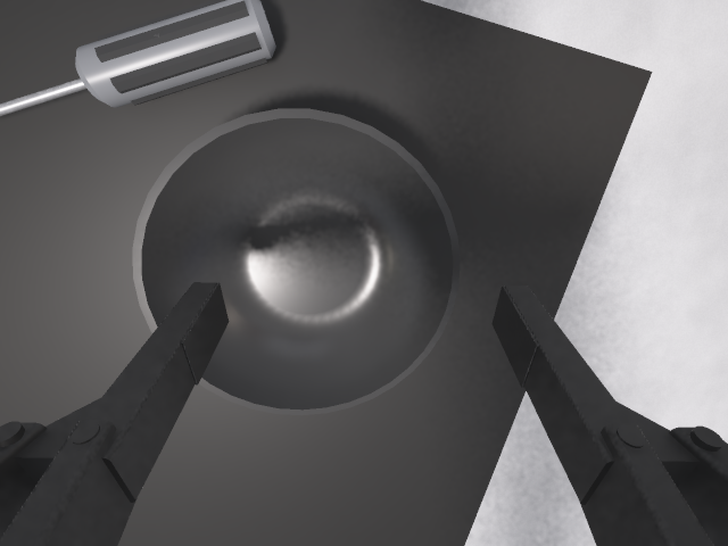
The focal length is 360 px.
The screwdriver near [166, 55] lies at roughly 12.1 centimetres from the camera.
The distance between the lens and the spot at pixel [592, 85] is 16.1 centimetres.
The bowl near [302, 257] has a depth from the camera of 16.6 centimetres.
For the spot at pixel [394, 532] versus the spot at pixel [151, 154], closer to the camera is the spot at pixel [151, 154].
